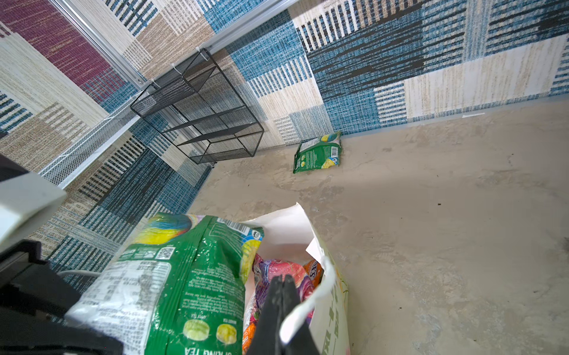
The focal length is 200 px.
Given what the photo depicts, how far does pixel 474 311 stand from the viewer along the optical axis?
0.283m

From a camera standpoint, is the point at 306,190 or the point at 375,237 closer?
the point at 375,237

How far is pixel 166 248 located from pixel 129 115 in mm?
743

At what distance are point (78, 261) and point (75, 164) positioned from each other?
0.282 m

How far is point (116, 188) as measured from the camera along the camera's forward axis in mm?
709

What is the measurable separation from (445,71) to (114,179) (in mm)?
1026

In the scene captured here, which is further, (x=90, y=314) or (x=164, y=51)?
(x=164, y=51)

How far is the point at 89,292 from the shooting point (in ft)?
0.494

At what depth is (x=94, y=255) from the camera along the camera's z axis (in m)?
0.650

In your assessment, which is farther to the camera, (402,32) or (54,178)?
(54,178)

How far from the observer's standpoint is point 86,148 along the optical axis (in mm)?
621

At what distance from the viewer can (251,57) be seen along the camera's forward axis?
583 mm

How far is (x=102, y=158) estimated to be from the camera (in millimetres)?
681

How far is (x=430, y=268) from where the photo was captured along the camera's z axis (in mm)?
336

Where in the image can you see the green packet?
(197, 277)

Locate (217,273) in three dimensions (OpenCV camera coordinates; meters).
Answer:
(-0.054, 0.078, 0.169)

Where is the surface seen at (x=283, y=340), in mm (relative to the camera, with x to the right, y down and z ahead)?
(1, 47, 60)

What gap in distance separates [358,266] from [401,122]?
41.5 centimetres
